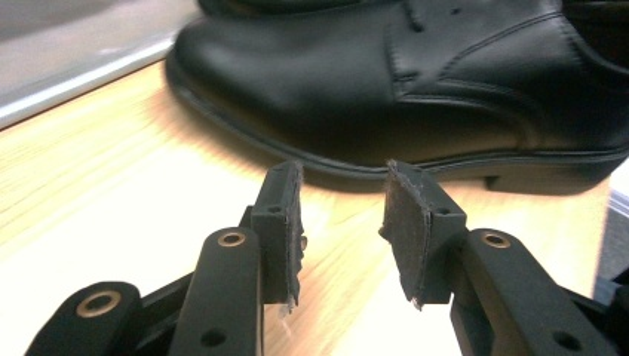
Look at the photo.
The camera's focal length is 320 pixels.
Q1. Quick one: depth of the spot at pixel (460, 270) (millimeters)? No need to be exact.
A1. 75 mm

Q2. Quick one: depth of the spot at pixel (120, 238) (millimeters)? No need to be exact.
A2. 156 mm

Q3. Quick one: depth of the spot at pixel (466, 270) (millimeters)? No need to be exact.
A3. 70 mm

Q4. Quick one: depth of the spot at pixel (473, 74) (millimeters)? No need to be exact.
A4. 149 mm

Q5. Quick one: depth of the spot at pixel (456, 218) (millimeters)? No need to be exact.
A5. 74 mm

